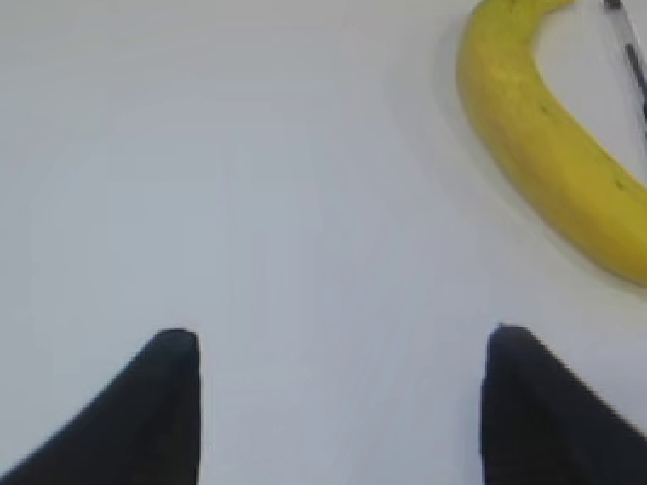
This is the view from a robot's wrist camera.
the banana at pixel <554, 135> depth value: 0.38 metres.
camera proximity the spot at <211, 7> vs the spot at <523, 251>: The spot at <523, 251>.
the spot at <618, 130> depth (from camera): 0.43 metres.
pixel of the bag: Not in frame.
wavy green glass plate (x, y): Not in view.
